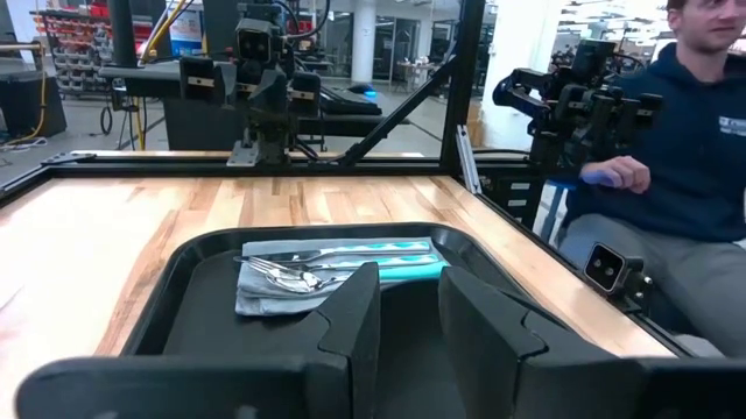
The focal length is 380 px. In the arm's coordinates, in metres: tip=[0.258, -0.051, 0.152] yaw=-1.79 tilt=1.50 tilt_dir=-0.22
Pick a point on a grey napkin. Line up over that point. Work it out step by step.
Grey napkin: pixel (262, 298)
Where the gripper would land: below the picture
Error right in the picture ~ -0.106 m
Error up in the picture ~ 0.202 m
Picture right, in the arm's axes = (cos(yaw), sin(yaw)) = (cos(-1.79), sin(-1.79)) = (-0.217, -0.976)
Picture up, in the arm's axes = (-sin(yaw), cos(yaw)) = (0.976, -0.217)
Move = error right * picture right + error up * picture up = -0.106 * (-0.217, -0.976) + 0.202 * (0.976, -0.217) = (0.220, 0.060) m
Target = tip + move = (0.258, -0.051) + (0.220, 0.060) = (0.478, 0.009) m
Length of the move = sqrt(0.220**2 + 0.060**2) = 0.228 m
Lined up before moving (within 0.02 m)? 0.228 >= 0.02, so no
